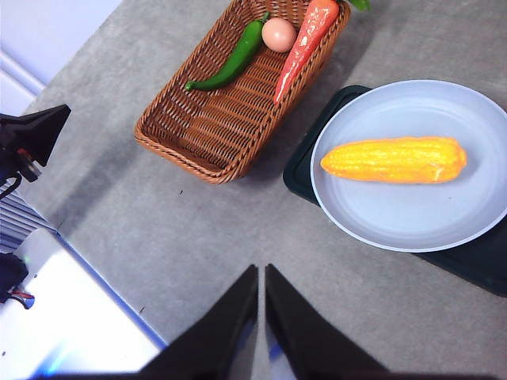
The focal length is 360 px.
Is the corn small enough across to fit a 4 inches opening?
A: Yes B: No

A: Yes

What is the direct line distance between the pepper at column 234, row 60 and the corn at column 394, row 159?
A: 11 inches B: 8 inches

A: 11 inches

Can you tell me whether the basket or the corn is closer to the camera?
A: the basket B: the corn

B: the corn

